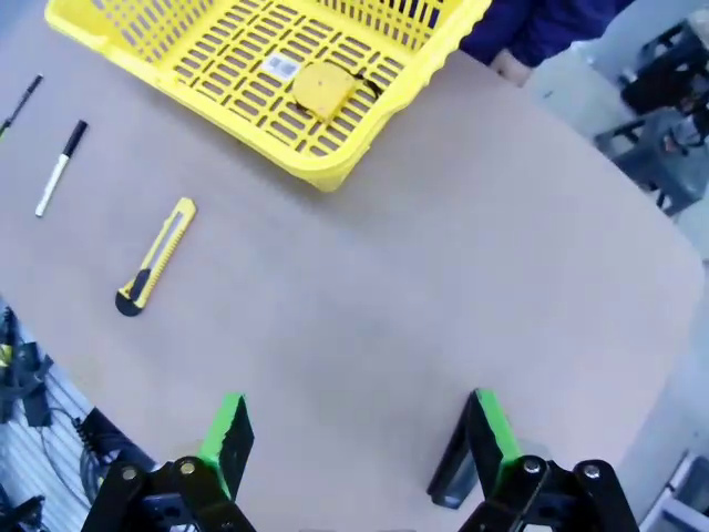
[INFO] the surface at [447, 481] compared to the surface at [247, 193], nearer: surface at [447, 481]
[INFO] farther one between the surface at [29, 187] and the surface at [109, 456]: surface at [109, 456]
[INFO] the surface at [78, 106] camera depth (centimeters): 41.7
[INFO] sensor-to-round yellow-and-black tape measure at [320, 89] distance (centimeters): 38.6
[INFO] point-to-point distance the round yellow-and-black tape measure at [320, 89]–the surface at [78, 106] (centimeters): 34.1
[INFO] measured depth of the surface at [524, 175] (centimeters): 40.6
[INFO] depth of the surface at [520, 99] (centimeters): 41.3
